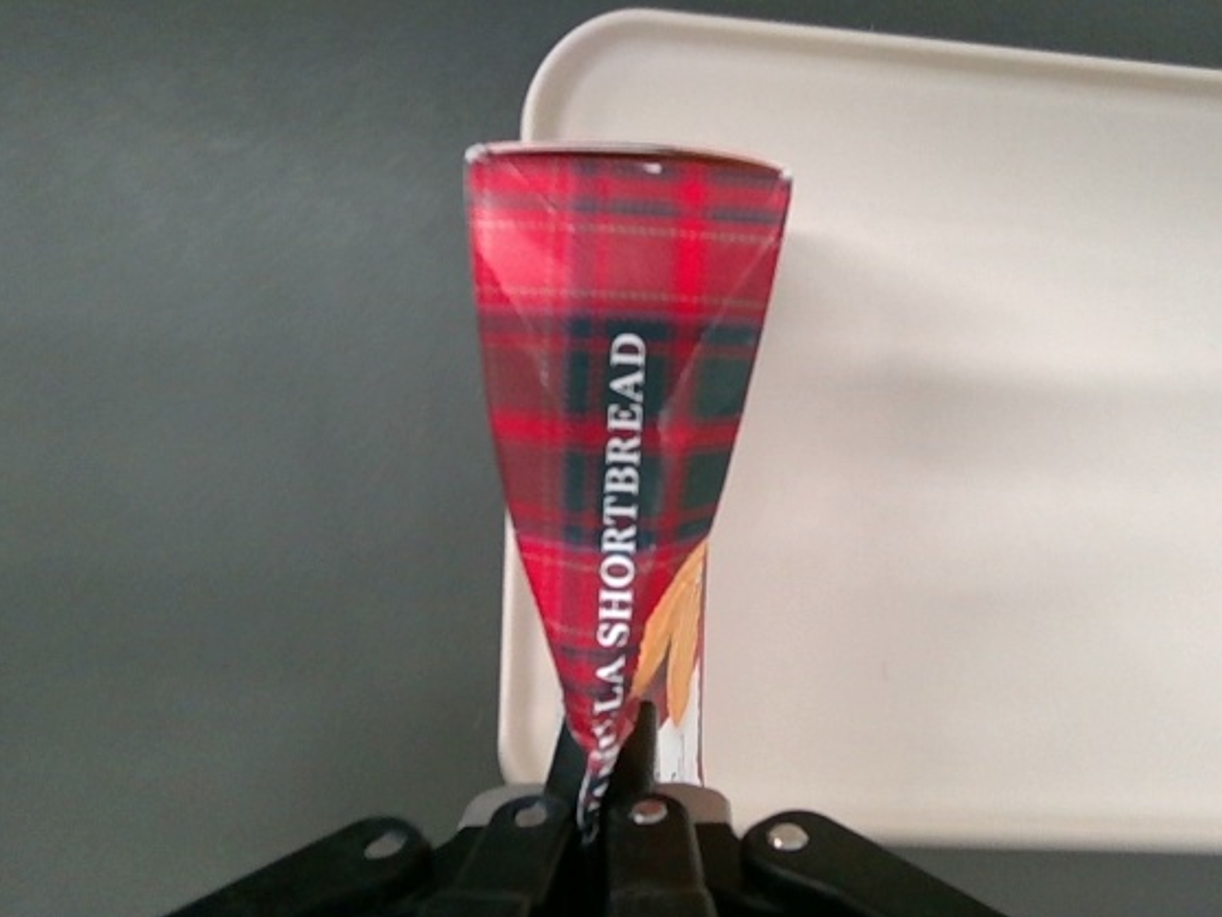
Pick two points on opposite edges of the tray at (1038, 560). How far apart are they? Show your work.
Real span ≈ 27.5 cm
Edge pixels: (943, 42), (943, 841)
Apparent span = 841 − 42 = 799 px
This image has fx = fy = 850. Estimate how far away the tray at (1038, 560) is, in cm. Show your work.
Depth = focal length × real span / apparent span = 850 × 27.5 / 799 = 29.3 cm
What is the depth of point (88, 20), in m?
0.247
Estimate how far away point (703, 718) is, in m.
0.302
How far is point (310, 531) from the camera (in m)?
0.283
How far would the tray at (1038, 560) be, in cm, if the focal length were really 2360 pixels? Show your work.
Depth = focal length × real span / apparent span = 2360 × 27.5 / 799 = 81.2 cm
